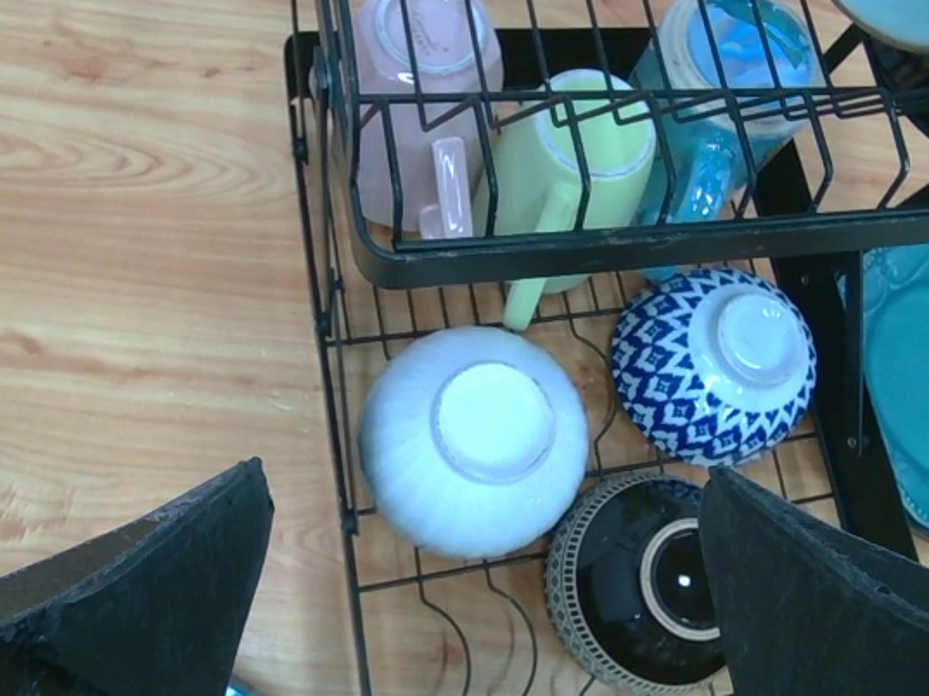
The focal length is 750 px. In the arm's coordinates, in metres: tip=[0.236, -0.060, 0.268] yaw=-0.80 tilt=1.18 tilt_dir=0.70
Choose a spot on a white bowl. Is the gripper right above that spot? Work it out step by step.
White bowl: pixel (474, 430)
Where the gripper would land: (396, 561)
Gap right in the image ≈ 0.026 m
Gap up in the image ≈ 0.051 m
Image right, in the arm's axes = (cos(yaw), sin(yaw)) = (cos(-0.80), sin(-0.80)) = (0.697, -0.717)
Image up, in the arm's axes = (-sin(yaw), cos(yaw)) = (0.717, 0.697)
Move = gap right × image right + gap up × image up = 0.026 × (0.697, -0.717) + 0.051 × (0.717, 0.697) = (0.055, 0.017) m
New position = tip + move = (0.236, -0.060) + (0.055, 0.017) = (0.291, -0.043) m
Distance to move = √(0.055² + 0.017²) = 0.058 m
Lined up (within 0.02 m)? 0.058 ≥ 0.02, so no
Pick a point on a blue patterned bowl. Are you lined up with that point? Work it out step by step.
Blue patterned bowl: pixel (713, 360)
Where the gripper would land: (396, 561)
Gap right in the image ≈ 0.150 m
Gap up in the image ≈ 0.097 m
Image right, in the arm's axes = (cos(yaw), sin(yaw)) = (cos(-0.80), sin(-0.80)) = (0.697, -0.717)
Image up, in the arm's axes = (-sin(yaw), cos(yaw)) = (0.717, 0.697)
Move = gap right × image right + gap up × image up = 0.150 × (0.697, -0.717) + 0.097 × (0.717, 0.697) = (0.174, -0.040) m
New position = tip + move = (0.236, -0.060) + (0.174, -0.040) = (0.410, -0.100) m
Distance to move = √(0.174² + (-0.040)²) = 0.179 m
Lined up (within 0.02 m)? 0.179 ≥ 0.02, so no
